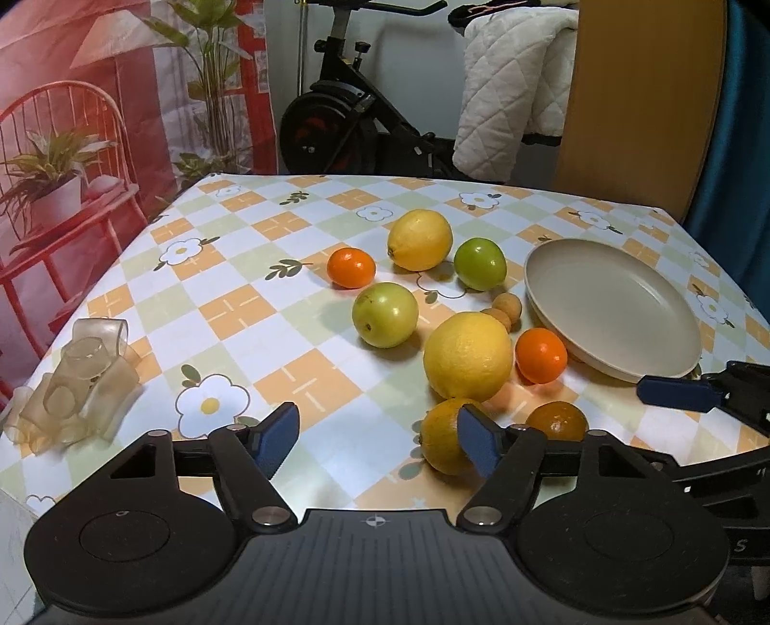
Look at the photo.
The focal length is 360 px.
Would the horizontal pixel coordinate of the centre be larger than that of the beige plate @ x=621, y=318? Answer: no
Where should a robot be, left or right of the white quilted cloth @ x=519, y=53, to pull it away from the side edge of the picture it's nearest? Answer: left
